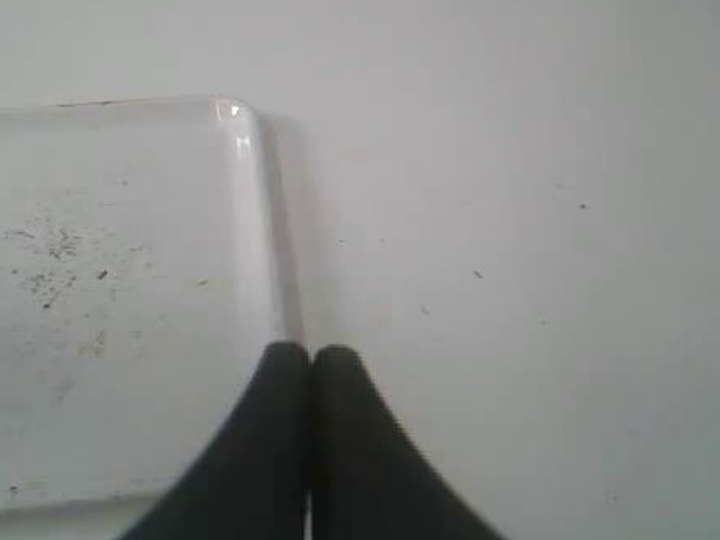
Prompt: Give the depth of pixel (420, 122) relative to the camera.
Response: 469 mm

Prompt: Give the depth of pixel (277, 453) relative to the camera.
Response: 88 mm

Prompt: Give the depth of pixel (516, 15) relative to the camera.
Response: 578 mm

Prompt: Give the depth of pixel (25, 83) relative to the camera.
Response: 502 mm

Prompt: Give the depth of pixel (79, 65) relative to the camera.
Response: 522 mm

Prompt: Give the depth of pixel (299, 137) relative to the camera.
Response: 457 mm

